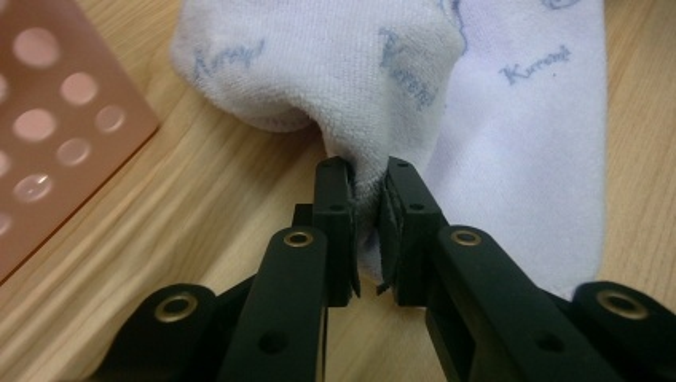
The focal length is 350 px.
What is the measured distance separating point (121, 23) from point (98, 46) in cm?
8.1

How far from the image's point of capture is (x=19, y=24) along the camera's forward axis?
79mm

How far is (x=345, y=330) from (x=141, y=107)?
10.5 cm

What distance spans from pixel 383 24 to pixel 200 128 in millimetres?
83

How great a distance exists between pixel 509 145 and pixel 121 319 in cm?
13.8

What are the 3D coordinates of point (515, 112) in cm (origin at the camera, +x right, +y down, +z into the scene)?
(6.2, -2.8, 12.1)

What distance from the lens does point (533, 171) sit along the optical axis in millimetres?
111

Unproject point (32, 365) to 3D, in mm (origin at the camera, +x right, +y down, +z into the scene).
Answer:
(-92, 53, 104)

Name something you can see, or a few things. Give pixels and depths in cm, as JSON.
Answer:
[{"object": "towel", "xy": [335, 64], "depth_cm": 9.3}]

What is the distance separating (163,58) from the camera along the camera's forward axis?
15.2cm

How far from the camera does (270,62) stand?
0.094 m

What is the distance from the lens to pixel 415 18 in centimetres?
9.6

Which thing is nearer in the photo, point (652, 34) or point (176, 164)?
point (176, 164)

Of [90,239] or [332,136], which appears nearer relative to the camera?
[332,136]

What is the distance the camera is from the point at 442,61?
0.105 meters

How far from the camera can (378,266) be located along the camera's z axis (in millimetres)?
100

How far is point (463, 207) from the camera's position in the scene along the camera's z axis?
0.106m

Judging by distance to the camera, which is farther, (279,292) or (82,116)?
(82,116)
